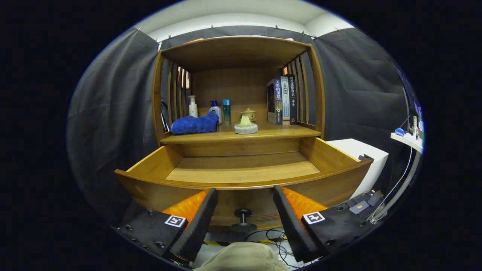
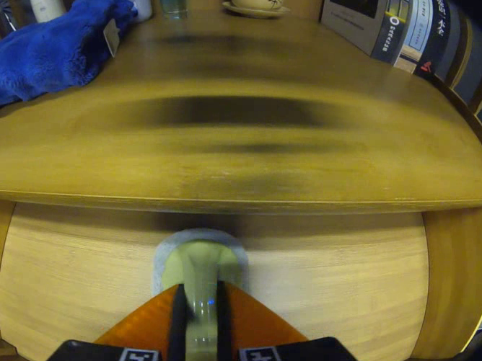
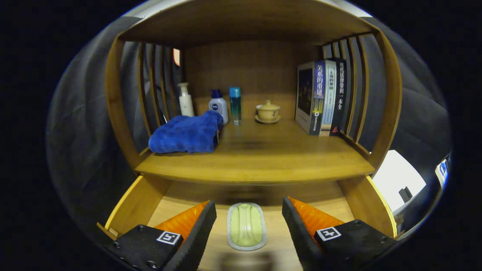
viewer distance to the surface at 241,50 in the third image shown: 39.2 cm
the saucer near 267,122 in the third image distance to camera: 42.5 cm
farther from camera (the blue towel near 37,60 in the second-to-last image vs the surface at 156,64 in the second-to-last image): the surface at 156,64 in the second-to-last image
